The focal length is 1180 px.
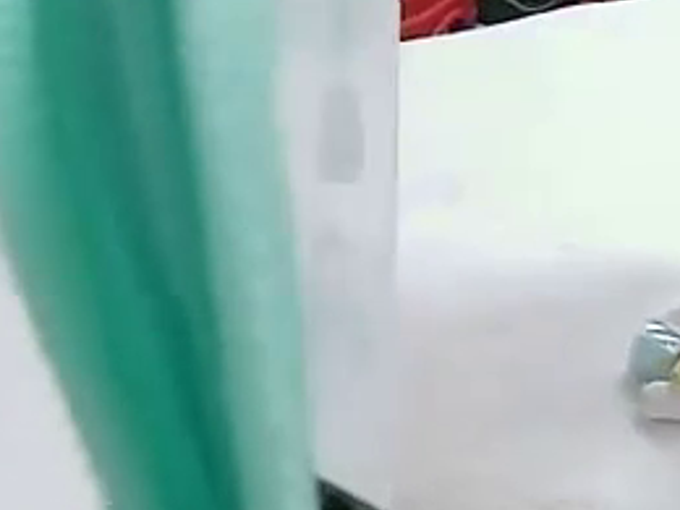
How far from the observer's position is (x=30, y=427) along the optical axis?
353mm

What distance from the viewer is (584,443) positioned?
367mm

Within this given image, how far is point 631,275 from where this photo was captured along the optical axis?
0.439 metres

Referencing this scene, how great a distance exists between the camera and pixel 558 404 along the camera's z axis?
0.383 metres

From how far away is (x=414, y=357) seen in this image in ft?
1.315

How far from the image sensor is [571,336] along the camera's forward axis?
41.1 centimetres
